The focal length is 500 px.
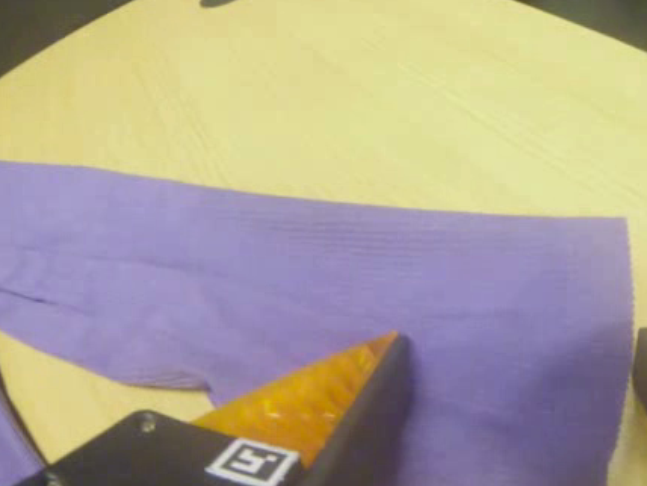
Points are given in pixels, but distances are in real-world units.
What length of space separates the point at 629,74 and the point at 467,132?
0.094 meters

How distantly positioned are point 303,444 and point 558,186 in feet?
0.465

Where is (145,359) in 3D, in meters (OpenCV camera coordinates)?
(-0.076, 0.055, 0.184)

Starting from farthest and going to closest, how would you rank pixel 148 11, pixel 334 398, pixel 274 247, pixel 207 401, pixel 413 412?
pixel 148 11, pixel 274 247, pixel 207 401, pixel 413 412, pixel 334 398

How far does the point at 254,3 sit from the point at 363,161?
9.51 inches

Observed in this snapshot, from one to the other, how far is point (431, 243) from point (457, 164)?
0.147 feet

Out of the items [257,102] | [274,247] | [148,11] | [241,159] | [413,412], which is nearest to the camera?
[413,412]

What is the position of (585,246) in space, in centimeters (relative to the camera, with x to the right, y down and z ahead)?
(9.0, 0.4, 15.1)

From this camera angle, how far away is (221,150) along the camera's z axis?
0.246 m

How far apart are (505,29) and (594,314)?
20.1 cm

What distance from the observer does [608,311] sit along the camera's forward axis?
0.137m

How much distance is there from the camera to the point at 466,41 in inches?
9.65

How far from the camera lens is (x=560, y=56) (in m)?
0.214

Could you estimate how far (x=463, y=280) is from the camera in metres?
0.162

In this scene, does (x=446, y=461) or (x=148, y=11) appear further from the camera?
(x=148, y=11)

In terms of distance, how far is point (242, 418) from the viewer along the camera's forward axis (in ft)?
0.373

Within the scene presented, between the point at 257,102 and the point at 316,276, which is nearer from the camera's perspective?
the point at 316,276

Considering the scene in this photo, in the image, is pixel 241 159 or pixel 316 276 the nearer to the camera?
pixel 316 276

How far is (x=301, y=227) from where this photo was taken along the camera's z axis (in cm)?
19.8

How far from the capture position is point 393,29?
10.75 inches

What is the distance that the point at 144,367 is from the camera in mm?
182

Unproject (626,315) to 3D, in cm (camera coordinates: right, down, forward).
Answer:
(9.3, 3.1, 13.4)

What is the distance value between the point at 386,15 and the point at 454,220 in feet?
0.637
